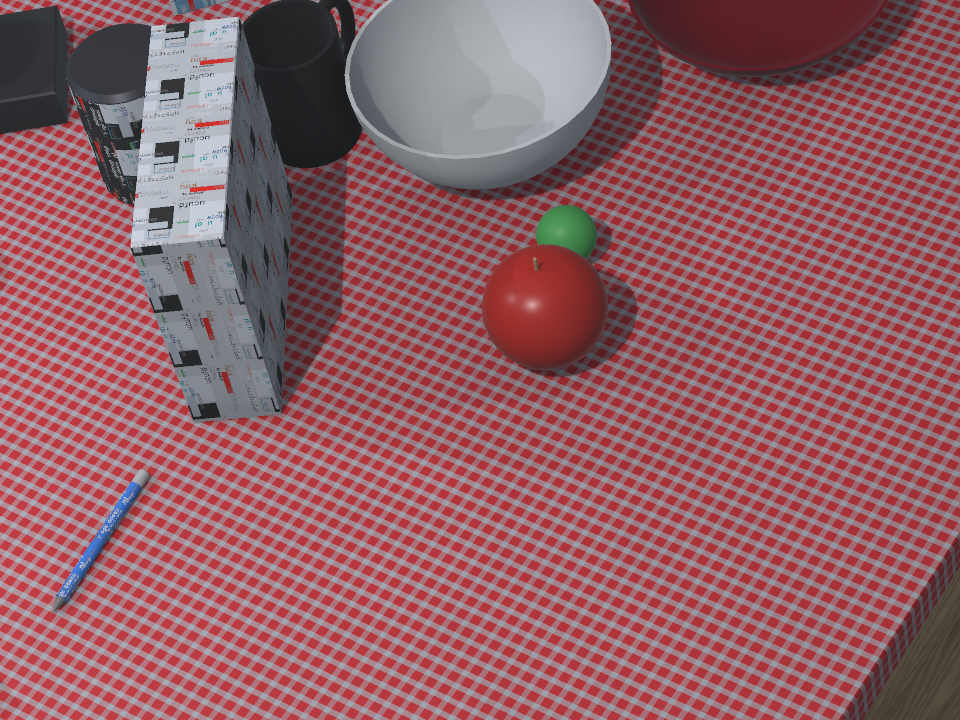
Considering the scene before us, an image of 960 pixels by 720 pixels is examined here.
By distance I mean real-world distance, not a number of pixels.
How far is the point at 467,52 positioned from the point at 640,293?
243 millimetres

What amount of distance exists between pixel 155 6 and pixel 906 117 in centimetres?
55.7

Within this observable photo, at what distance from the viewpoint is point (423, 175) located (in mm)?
2069

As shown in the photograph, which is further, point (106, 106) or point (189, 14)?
point (189, 14)

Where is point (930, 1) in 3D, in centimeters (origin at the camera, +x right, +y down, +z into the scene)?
(31.0, -24.6, 216.4)

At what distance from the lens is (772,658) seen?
6.062ft

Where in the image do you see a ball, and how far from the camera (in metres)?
(568,229), 2.033 metres

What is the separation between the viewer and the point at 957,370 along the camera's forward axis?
1.960m

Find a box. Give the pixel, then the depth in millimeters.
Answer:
(213, 220), 1897 millimeters

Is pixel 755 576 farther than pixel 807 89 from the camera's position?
No

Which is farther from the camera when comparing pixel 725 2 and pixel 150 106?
pixel 725 2

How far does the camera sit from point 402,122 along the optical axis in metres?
2.143

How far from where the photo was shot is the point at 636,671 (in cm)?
185.7

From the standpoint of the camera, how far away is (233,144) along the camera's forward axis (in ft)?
6.385

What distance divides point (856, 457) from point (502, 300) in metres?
0.240

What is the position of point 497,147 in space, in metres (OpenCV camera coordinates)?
(0.012, -0.144, 2.134)

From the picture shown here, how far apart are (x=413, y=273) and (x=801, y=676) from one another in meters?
0.413

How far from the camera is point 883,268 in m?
2.021

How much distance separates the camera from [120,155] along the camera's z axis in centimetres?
211.1
